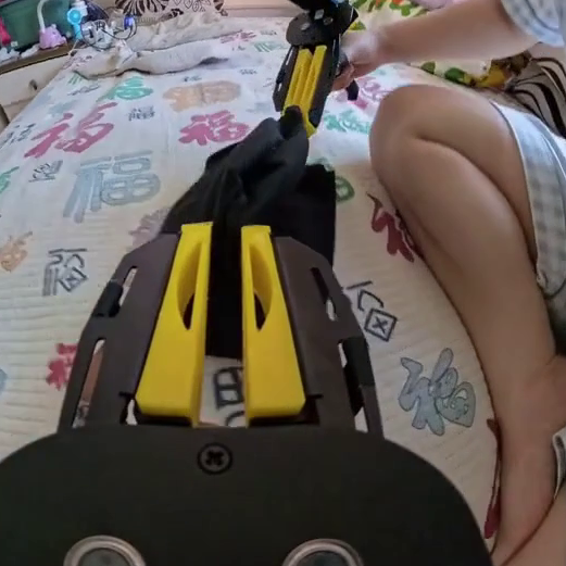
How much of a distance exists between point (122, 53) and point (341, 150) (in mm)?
785

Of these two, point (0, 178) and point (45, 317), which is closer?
point (45, 317)

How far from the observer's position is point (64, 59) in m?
0.89

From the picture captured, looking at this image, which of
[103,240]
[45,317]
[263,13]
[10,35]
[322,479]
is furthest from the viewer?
[263,13]

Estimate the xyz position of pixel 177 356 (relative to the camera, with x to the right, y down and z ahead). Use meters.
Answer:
(-0.026, 0.019, 0.073)

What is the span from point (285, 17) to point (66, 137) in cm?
156.2

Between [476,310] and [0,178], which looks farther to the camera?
[0,178]

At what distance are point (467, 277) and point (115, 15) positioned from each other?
169.9cm

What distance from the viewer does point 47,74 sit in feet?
3.00

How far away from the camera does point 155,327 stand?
7.8cm

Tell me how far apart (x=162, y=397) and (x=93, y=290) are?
0.898ft

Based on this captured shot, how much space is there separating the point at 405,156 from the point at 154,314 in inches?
13.35

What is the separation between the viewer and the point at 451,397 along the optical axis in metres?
0.27

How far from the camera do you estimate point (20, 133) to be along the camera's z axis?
0.48 meters

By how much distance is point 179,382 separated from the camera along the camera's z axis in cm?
6.8

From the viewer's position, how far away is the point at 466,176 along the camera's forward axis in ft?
0.92

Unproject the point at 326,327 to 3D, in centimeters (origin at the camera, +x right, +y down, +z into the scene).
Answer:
(1.2, 1.3, 8.6)

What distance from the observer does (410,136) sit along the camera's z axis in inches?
12.47

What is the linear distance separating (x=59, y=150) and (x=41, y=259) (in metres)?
0.29

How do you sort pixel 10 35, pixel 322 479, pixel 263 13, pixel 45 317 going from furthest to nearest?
pixel 263 13 > pixel 10 35 > pixel 45 317 > pixel 322 479

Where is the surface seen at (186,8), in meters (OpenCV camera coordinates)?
(-0.419, -1.315, 1.014)

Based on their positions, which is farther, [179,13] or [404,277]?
[179,13]

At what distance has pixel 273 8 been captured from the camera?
1.35 meters
